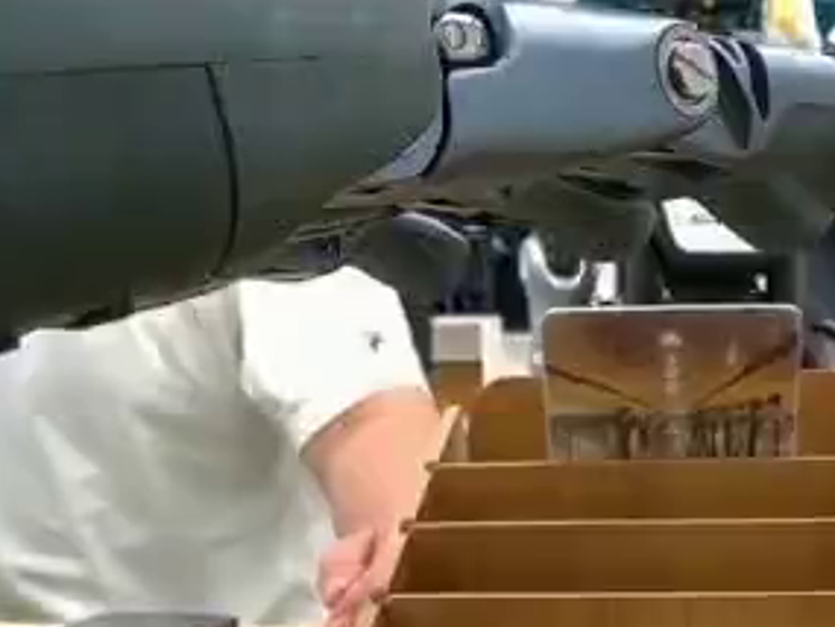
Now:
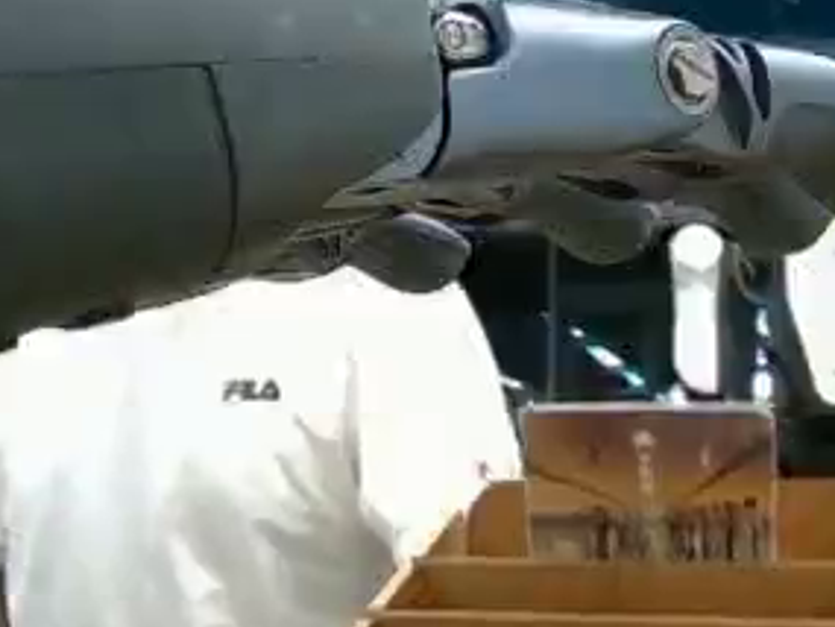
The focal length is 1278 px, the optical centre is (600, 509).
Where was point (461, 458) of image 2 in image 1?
[348, 326]
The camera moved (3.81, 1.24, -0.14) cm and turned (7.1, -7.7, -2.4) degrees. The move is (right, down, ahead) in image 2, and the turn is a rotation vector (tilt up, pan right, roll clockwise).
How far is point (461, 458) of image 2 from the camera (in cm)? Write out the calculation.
In image 1: (348, 326)
Lens distortion: small
Corrected for the turn = (348, 326) rotated by (-7.1, 7.7, 2.4) degrees = (529, 481)
Parallax in x = 529 − 461 = 68 px
Pixels from centre = 529 − 600 = -71 px
Depth = (focal length × move right − pixels from centre × move ahead) / parallax = (1278 × 3.81 − (-71) × (-0.14)) / 68 = (4869.18 − 9.94) / 68 = 4859.24 / 68 = 71.5 cm
